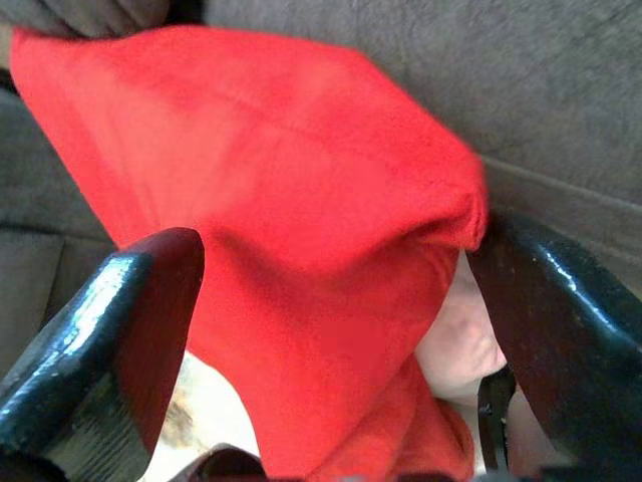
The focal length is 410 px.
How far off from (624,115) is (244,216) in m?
0.095

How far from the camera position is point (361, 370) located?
11.8 cm

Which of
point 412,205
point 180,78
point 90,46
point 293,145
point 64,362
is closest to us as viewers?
point 64,362

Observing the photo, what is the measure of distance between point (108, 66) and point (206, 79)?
0.072 m

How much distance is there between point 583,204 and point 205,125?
113mm

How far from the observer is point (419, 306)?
10.7 cm

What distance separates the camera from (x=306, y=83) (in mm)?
113

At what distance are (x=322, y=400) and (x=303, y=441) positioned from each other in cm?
2.4

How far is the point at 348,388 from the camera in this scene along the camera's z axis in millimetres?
120

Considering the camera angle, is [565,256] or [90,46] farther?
[90,46]

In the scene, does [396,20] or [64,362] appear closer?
[64,362]

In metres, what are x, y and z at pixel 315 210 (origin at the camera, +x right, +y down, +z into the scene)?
(-0.001, -0.006, 0.096)

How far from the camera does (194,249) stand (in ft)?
0.300

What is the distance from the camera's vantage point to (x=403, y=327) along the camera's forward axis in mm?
112

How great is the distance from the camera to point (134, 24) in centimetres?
21.8

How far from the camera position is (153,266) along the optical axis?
0.236ft

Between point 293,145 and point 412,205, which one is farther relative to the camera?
point 293,145

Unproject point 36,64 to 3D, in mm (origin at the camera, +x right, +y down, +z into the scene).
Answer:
(-153, -92, 220)

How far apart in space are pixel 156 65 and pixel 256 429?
0.144m

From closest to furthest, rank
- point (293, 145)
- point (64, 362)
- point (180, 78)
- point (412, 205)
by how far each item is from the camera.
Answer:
point (64, 362) < point (412, 205) < point (293, 145) < point (180, 78)

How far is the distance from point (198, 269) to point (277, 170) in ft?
0.103

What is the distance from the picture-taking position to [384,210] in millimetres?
84

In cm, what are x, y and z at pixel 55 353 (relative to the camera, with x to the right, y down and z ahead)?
(-3.7, 1.7, 5.7)
